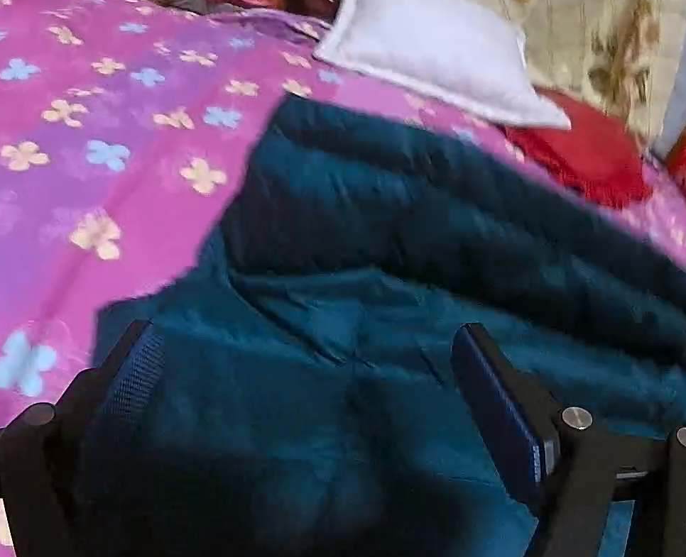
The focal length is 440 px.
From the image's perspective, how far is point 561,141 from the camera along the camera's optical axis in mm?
624

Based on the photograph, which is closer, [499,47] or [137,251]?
[137,251]

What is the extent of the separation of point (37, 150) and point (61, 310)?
0.162 metres

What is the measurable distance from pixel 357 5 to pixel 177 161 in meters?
0.521

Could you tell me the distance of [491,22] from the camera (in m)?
0.734

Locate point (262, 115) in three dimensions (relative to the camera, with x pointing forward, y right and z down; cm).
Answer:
(42.3, -8.2, -16.8)

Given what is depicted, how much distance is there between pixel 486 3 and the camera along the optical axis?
799 mm

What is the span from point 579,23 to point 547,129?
1.696ft

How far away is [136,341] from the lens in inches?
3.79

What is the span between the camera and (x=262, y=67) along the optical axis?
500mm

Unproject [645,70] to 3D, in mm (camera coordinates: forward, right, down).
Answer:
(730, 700, -433)

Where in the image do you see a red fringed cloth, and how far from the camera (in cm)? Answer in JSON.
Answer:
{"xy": [575, 152], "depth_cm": 62.3}

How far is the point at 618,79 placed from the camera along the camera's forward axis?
30.88 inches

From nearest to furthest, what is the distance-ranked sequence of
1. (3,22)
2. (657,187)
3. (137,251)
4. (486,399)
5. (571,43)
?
(486,399), (137,251), (3,22), (657,187), (571,43)

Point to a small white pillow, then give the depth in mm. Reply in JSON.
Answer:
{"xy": [425, 54], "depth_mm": 622}

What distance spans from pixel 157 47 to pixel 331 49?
0.863 ft

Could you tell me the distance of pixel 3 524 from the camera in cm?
13.2

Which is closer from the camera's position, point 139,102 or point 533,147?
point 139,102

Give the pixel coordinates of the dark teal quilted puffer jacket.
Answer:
(383,252)

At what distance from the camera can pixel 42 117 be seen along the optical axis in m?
0.303
